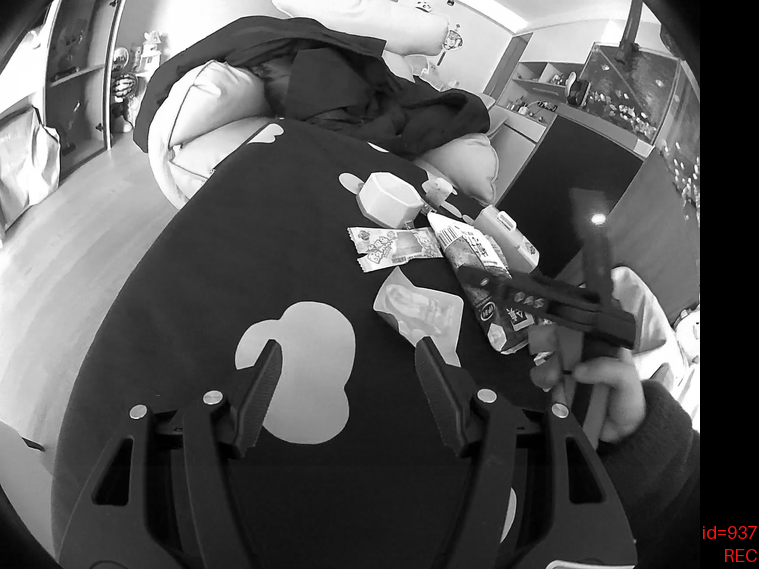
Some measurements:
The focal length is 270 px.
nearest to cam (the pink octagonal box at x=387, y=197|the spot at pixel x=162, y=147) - the pink octagonal box at x=387, y=197
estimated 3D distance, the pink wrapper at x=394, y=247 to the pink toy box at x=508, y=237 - 7.6 inches
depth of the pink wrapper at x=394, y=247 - 9.1 inches
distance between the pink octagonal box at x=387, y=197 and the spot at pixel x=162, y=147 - 14.9 inches
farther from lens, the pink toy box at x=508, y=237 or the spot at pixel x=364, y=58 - the spot at pixel x=364, y=58
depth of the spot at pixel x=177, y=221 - 6.5 inches
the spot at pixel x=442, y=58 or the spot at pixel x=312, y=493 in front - the spot at pixel x=312, y=493
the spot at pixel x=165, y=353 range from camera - 4.4 inches
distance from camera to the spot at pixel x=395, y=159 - 16.0 inches
